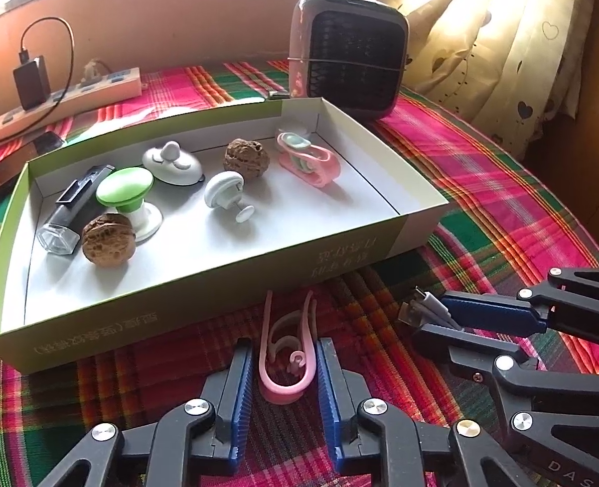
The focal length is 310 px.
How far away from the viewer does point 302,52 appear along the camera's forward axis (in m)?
0.248

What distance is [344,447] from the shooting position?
0.212 ft

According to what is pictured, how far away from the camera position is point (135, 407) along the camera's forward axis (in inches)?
3.92

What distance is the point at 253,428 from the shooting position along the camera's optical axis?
10.3 cm

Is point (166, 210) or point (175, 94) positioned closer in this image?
point (166, 210)

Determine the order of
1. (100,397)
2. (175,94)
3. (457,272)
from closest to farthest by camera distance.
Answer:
(100,397) < (457,272) < (175,94)

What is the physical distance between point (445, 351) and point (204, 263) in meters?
0.124

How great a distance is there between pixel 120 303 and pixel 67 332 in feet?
0.091

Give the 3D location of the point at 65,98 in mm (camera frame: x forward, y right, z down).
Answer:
(273, -287, -191)

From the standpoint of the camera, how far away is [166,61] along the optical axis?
0.426 metres

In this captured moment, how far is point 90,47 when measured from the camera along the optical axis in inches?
13.61

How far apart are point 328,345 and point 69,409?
0.377 feet

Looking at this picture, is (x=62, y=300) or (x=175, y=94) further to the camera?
(x=175, y=94)

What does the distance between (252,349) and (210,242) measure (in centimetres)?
7.5

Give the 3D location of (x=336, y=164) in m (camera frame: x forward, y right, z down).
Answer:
(0.203, 0.025, -0.053)

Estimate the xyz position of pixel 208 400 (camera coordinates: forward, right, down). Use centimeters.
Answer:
(7.9, -2.6, 4.5)

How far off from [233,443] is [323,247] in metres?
0.086

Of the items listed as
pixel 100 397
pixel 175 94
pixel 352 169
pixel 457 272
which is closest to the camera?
pixel 100 397

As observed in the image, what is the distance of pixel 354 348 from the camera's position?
0.133m

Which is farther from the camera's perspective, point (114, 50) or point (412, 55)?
point (412, 55)

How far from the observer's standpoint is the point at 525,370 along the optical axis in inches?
3.35

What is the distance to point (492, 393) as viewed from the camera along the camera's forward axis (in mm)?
93

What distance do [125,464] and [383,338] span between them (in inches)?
4.71
